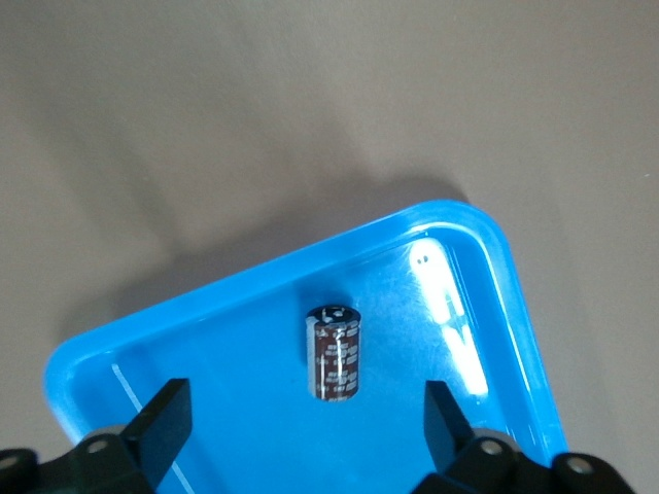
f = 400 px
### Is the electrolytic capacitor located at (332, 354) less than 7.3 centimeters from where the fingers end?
Yes

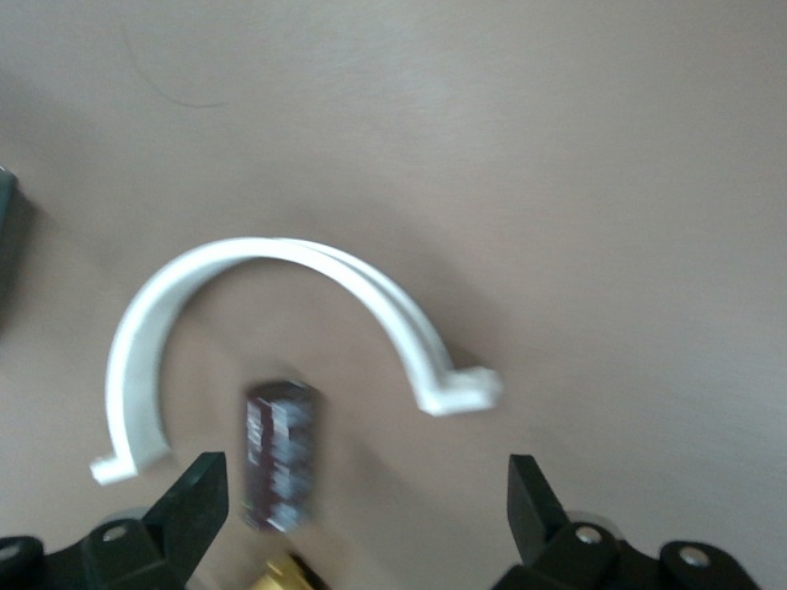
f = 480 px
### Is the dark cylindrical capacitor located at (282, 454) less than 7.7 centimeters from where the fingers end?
Yes

